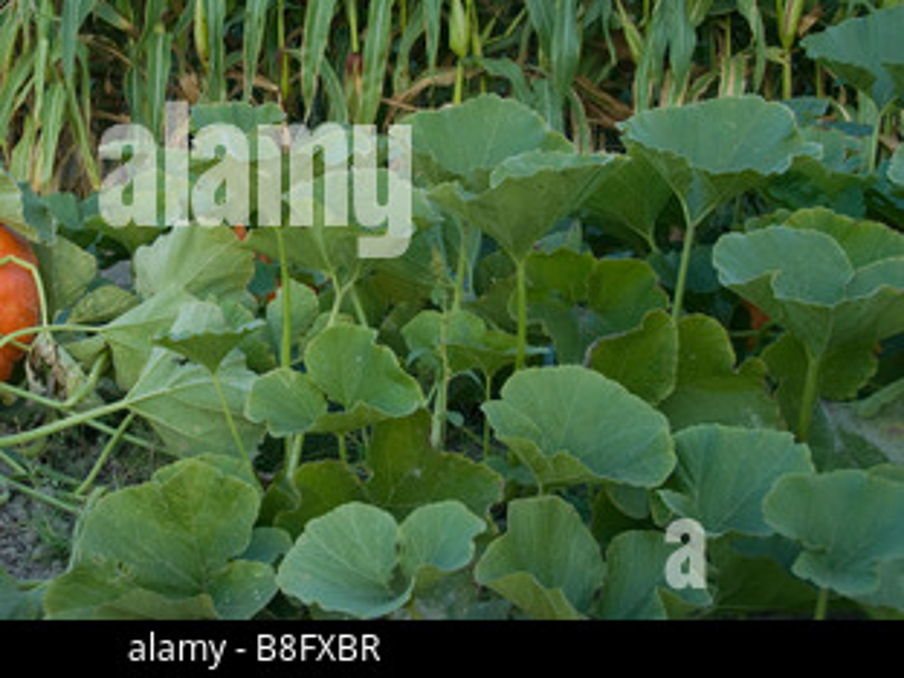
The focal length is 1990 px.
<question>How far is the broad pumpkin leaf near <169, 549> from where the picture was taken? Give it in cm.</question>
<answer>Around 219.7 cm.</answer>
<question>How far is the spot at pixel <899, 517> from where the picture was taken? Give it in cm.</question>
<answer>Around 200.5 cm.</answer>
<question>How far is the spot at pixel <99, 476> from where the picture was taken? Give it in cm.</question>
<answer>Around 280.5 cm.</answer>
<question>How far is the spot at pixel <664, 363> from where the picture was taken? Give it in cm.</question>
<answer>Around 236.3 cm.</answer>
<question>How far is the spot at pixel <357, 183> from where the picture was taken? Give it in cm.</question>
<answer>Around 243.3 cm.</answer>
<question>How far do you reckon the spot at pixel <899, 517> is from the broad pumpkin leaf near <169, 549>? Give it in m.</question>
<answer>0.771 m</answer>
